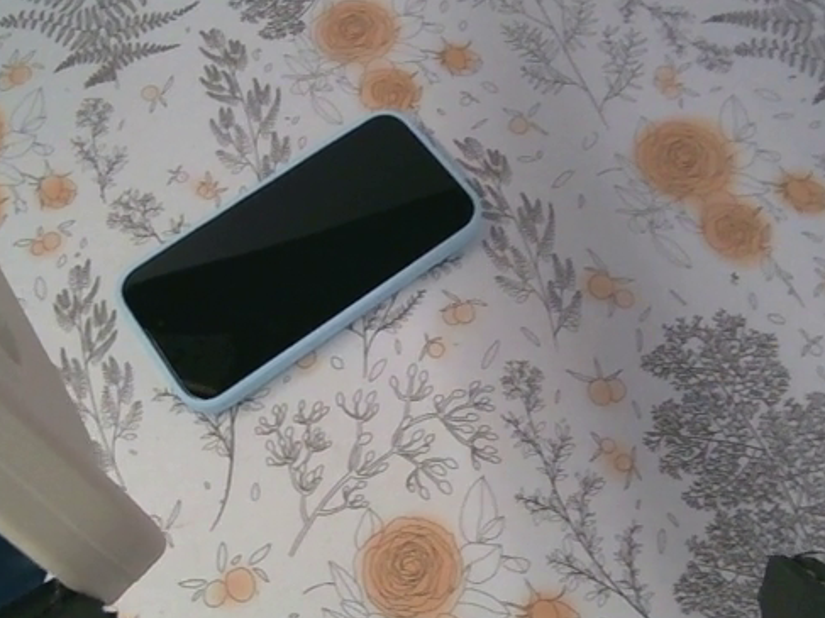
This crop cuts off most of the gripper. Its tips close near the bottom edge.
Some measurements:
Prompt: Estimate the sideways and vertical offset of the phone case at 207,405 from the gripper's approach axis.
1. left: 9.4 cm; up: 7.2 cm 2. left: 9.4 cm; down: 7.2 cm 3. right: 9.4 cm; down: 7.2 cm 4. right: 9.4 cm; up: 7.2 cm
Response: 2. left: 9.4 cm; down: 7.2 cm

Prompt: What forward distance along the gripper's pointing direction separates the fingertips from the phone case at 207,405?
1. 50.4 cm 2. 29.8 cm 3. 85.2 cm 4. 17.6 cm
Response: 4. 17.6 cm

